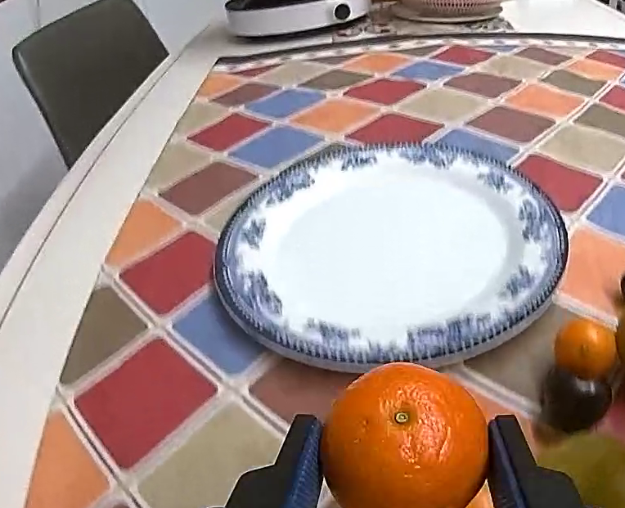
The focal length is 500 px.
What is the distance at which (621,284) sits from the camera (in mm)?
242

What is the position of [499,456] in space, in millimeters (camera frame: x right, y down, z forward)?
(38, 42, 93)

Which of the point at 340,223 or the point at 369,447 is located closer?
the point at 369,447

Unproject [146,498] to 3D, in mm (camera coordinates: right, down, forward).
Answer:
(-82, 110, 207)

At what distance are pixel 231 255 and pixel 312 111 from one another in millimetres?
244

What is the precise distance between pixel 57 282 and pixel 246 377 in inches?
7.70

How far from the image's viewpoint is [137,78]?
0.892m

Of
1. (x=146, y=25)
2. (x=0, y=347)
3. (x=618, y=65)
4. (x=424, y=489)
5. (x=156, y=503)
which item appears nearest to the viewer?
(x=424, y=489)

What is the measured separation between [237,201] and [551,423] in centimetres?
27.9

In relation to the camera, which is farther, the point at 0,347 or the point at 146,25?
the point at 146,25

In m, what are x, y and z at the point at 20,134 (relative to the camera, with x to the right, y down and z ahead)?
(-0.703, -0.291, 1.028)

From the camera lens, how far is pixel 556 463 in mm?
149

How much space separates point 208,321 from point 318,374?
8.0 centimetres

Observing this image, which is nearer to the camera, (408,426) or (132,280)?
(408,426)

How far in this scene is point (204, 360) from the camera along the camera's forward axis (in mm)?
268

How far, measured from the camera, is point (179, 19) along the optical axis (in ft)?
5.913

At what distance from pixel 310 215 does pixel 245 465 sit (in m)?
0.183

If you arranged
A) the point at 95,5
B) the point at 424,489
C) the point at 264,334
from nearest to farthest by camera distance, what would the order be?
the point at 424,489, the point at 264,334, the point at 95,5

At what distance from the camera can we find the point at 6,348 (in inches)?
12.11

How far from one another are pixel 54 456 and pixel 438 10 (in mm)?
762

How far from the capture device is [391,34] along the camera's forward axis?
27.93 inches

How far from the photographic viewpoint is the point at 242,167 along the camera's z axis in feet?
1.412

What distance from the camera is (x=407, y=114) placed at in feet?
1.524
